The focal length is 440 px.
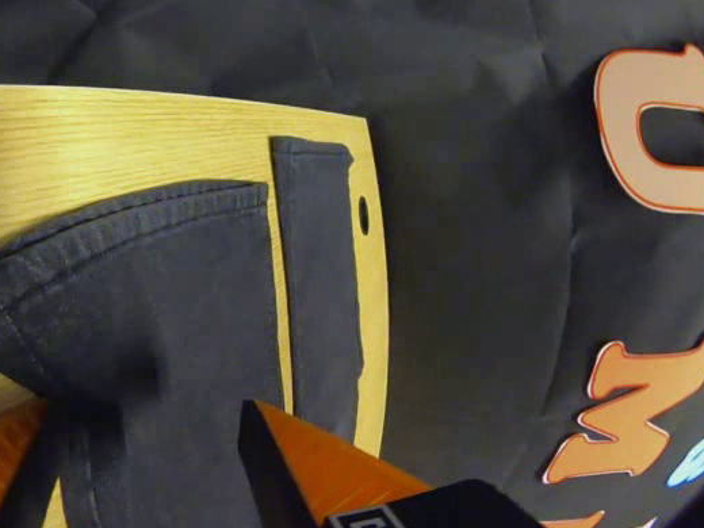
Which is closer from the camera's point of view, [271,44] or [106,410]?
[106,410]

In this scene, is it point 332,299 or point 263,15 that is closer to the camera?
point 332,299

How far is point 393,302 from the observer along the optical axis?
2.720ft

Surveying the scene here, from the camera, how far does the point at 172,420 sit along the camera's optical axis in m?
0.181

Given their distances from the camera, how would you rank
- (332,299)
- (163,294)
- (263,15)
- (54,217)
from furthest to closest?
(263,15)
(332,299)
(163,294)
(54,217)

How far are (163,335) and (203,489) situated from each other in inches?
4.51

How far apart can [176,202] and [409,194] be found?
622mm

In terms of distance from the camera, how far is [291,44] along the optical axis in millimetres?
682

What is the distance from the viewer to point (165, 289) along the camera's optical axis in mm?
178

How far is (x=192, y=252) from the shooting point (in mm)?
198

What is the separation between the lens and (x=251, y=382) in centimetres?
26.2

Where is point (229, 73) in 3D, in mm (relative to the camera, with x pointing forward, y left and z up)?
(708, 200, 399)

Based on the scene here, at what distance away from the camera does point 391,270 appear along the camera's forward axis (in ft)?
2.671

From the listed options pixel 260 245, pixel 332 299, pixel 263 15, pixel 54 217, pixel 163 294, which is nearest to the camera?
pixel 54 217

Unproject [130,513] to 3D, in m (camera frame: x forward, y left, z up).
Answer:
(0.149, 0.082, -0.133)

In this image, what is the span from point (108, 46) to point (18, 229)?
0.726 meters

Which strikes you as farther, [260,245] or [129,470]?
[260,245]

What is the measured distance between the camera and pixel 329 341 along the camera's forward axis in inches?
16.91

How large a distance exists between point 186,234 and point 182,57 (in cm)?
65.3

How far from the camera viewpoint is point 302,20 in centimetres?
64.7

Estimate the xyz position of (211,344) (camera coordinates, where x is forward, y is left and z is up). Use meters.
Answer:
(0.216, 0.071, -0.049)

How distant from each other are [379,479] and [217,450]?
0.503ft

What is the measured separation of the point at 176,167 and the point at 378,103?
607 millimetres
